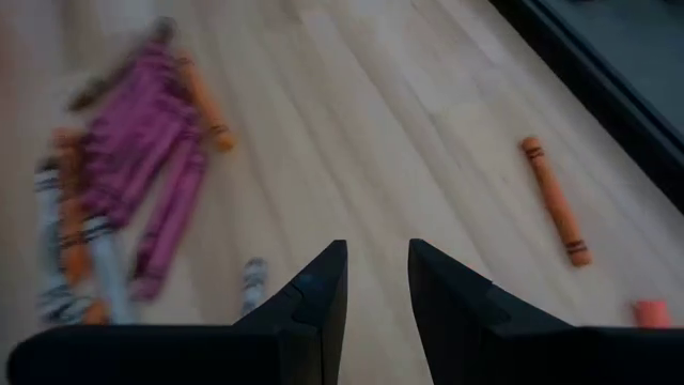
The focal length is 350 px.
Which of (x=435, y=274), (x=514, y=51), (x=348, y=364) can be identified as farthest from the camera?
(x=514, y=51)

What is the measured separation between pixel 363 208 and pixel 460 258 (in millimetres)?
58

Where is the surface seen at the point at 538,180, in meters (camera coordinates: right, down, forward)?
(0.118, -0.009, 0.212)

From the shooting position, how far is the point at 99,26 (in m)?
0.241

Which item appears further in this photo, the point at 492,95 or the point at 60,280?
the point at 492,95

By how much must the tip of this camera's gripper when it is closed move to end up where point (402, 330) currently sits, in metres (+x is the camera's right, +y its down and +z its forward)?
(0.017, 0.048, 0.059)

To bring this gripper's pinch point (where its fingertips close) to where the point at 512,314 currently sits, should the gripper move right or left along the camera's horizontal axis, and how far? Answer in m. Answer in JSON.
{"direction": "right", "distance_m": 0.019}

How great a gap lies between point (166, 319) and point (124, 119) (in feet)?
0.394

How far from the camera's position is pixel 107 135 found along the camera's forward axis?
7.78 inches

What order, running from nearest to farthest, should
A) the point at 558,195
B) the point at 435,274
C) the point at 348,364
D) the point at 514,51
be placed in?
the point at 435,274 → the point at 348,364 → the point at 558,195 → the point at 514,51

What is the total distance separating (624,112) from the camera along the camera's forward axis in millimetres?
221

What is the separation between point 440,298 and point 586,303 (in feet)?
0.495

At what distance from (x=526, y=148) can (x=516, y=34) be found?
11.1cm

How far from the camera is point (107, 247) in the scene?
169 millimetres

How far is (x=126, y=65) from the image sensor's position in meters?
0.225

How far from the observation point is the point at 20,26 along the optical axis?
23.6 cm

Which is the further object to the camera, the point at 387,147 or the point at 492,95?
the point at 492,95

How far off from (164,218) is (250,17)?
0.540 feet

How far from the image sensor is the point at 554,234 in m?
0.197

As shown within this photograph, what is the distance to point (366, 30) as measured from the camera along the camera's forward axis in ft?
0.851

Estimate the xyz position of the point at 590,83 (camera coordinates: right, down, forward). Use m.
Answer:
(0.167, -0.075, 0.234)

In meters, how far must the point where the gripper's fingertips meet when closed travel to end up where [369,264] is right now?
0.074

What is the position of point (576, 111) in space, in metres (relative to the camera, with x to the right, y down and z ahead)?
(0.161, -0.057, 0.239)

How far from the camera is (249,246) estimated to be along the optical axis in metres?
0.181

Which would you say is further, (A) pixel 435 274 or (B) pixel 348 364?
(B) pixel 348 364

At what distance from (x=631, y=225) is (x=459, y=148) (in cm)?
10.9

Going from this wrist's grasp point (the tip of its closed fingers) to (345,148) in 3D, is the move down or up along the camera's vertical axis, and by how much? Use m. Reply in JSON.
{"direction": "up", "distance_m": 0.047}
